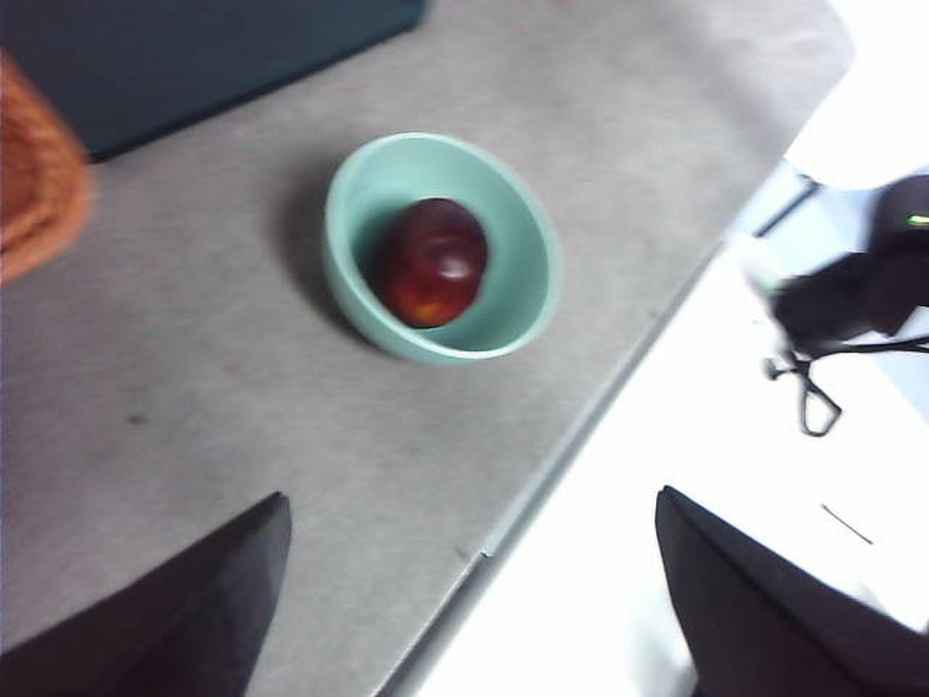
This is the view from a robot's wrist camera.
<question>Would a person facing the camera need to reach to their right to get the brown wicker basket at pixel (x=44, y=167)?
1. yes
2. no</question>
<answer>1</answer>
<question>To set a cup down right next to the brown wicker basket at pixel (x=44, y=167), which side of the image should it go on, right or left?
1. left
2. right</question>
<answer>1</answer>
